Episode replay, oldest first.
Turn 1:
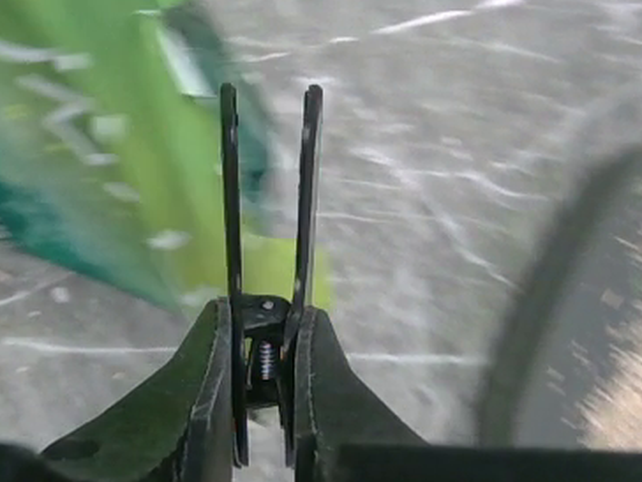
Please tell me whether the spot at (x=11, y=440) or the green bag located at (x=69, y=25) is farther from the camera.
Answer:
The spot at (x=11, y=440) is further away.
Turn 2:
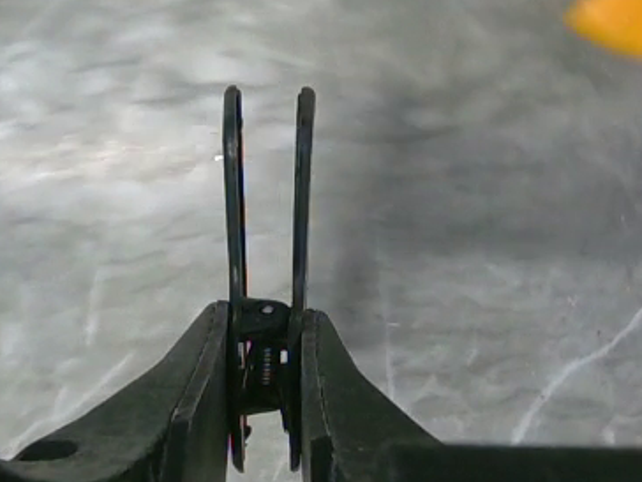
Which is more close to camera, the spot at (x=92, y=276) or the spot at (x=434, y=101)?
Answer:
The spot at (x=434, y=101) is in front.
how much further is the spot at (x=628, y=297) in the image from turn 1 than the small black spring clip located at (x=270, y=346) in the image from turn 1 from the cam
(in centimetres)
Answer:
Looks like 31.5 cm.
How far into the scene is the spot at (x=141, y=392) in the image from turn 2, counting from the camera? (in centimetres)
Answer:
About 9.4 cm.
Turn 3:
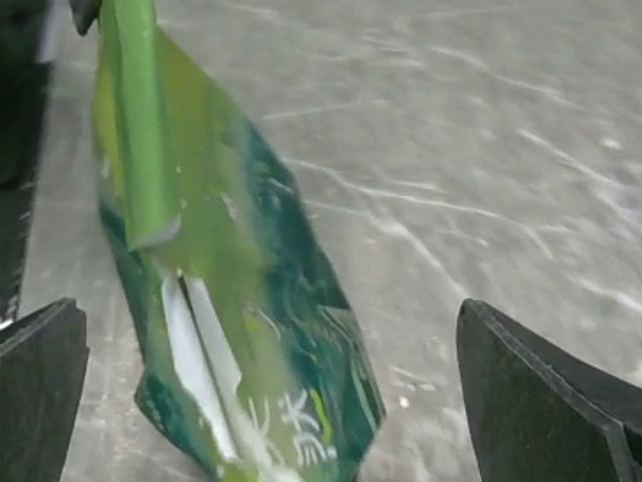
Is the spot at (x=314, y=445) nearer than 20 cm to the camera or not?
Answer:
no
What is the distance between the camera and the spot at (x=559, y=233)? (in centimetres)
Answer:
About 49.6 cm from the camera.
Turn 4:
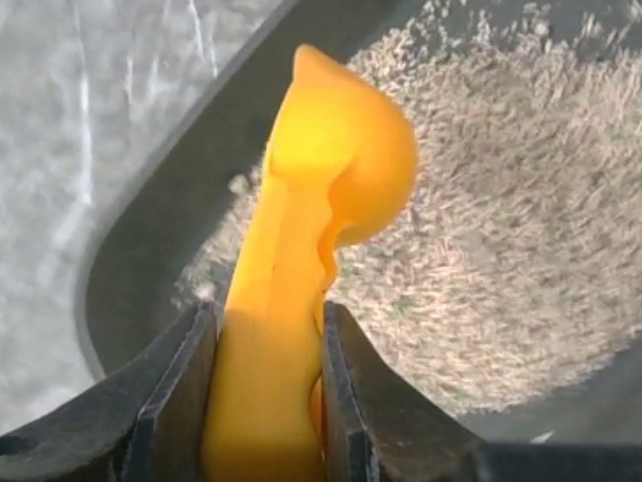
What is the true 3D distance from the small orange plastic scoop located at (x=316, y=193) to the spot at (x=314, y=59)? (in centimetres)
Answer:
roughly 7.5 cm
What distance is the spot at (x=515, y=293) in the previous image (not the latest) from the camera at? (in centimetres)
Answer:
Looks like 47.5 cm.
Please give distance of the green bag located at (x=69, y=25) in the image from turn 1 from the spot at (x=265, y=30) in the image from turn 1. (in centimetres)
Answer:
Roughly 21.4 cm in a straight line.
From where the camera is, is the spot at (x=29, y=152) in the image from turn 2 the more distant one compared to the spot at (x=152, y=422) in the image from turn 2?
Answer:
yes
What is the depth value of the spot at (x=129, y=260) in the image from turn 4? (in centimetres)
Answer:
It's 38.8 cm away.
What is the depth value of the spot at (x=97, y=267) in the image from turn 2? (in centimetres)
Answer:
That's 21.1 cm.
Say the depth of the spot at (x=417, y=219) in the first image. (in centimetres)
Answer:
It's roughly 39.3 cm from the lens.
